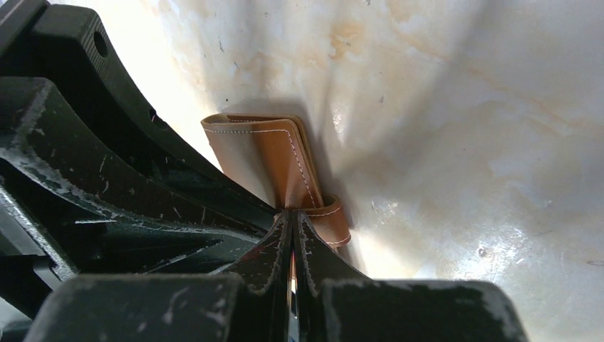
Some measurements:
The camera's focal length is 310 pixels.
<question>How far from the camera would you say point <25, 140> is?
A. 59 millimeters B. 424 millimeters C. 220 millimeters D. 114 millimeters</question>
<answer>A. 59 millimeters</answer>
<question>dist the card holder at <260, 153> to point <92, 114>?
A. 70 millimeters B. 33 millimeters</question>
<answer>A. 70 millimeters</answer>
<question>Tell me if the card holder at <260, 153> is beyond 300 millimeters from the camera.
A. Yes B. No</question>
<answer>B. No</answer>
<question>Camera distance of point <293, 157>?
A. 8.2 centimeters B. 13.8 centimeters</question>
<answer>B. 13.8 centimeters</answer>
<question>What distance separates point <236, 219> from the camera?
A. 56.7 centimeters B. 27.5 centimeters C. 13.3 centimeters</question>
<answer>C. 13.3 centimeters</answer>
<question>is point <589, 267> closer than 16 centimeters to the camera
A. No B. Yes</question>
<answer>B. Yes</answer>
